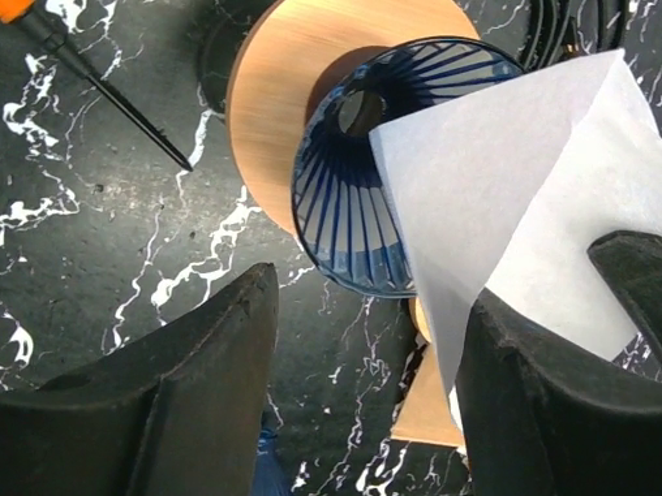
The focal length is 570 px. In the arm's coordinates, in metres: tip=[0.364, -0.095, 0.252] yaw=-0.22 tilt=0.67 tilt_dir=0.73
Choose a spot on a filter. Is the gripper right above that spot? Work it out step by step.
Filter: pixel (334, 218)
Spot straight below the gripper: (303, 221)
Gap right in the image ~ 0.018 m
Gap up in the image ~ -0.007 m
Image right, in the arm's axes = (cos(yaw), sin(yaw)) = (cos(-0.22), sin(-0.22)) = (0.976, -0.218)
Image up, in the arm's axes = (-sin(yaw), cos(yaw)) = (0.218, 0.976)
Move = gap right * image right + gap up * image up = 0.018 * (0.976, -0.218) + (-0.007) * (0.218, 0.976) = (0.016, -0.011) m
Goal = tip + move = (0.364, -0.095) + (0.016, -0.011) = (0.380, -0.106) m
Length of the move = sqrt(0.016**2 + (-0.011)**2) = 0.019 m
Lined up (within 0.02 m)? 0.019 < 0.02, so yes
